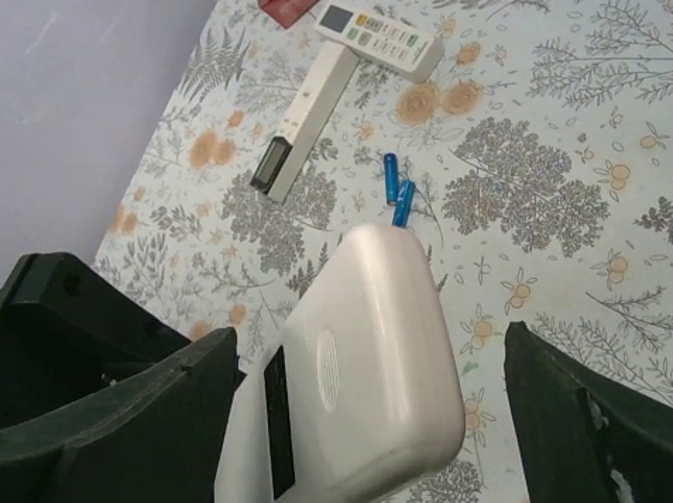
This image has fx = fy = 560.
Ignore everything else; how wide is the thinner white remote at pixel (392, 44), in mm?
39 millimeters
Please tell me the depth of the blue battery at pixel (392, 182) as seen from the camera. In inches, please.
17.2 inches
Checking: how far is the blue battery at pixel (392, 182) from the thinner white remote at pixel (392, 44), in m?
0.121 meters
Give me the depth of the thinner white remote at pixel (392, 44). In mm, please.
459 millimeters
